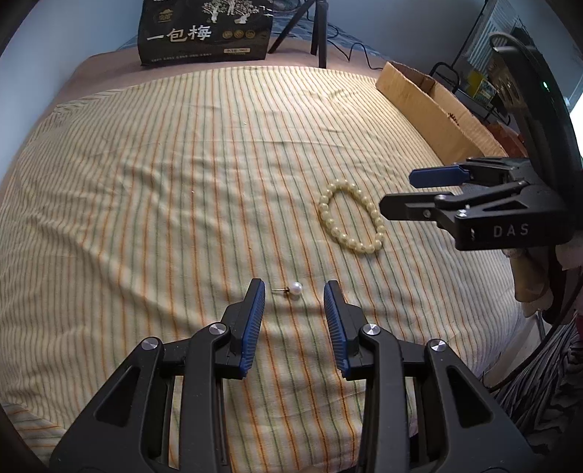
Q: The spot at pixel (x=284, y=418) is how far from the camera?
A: About 0.105 metres
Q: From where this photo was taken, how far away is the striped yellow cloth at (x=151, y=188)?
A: About 0.155 metres
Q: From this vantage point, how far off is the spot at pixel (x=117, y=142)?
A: About 0.166 metres
